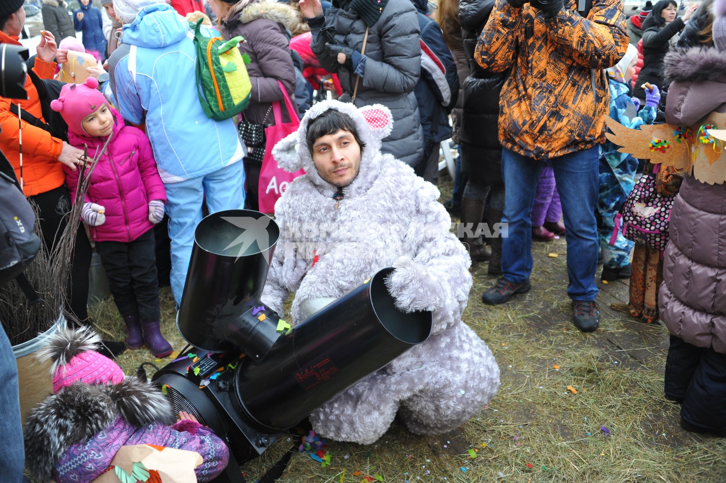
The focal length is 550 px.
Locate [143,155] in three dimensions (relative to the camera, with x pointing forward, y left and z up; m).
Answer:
(2.94, 1.18, 0.46)

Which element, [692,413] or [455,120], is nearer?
[692,413]

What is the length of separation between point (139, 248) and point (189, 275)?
1332 mm

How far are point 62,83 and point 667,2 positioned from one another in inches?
213

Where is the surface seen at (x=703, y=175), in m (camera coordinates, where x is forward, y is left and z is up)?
(2.12, -1.32, 0.25)

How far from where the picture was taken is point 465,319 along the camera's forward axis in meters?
3.27

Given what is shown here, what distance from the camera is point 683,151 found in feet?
7.63

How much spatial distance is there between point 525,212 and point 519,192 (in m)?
0.14

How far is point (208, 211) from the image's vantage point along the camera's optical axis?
3393 millimetres

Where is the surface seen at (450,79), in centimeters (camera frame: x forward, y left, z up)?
(367, -59, 109)

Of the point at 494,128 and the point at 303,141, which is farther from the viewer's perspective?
the point at 494,128

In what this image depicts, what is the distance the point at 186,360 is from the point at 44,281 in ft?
2.19

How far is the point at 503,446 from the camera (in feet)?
7.45

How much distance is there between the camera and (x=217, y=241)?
194 cm

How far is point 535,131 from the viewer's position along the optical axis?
112 inches

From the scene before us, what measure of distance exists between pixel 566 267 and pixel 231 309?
2769mm

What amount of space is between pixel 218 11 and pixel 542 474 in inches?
123

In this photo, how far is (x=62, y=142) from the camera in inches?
107

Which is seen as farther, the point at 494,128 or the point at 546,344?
the point at 494,128

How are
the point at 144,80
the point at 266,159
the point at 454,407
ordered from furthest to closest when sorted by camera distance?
the point at 266,159, the point at 144,80, the point at 454,407

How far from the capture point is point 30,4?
1398 centimetres

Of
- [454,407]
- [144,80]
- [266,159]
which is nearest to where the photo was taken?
[454,407]

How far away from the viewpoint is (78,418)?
5.14ft
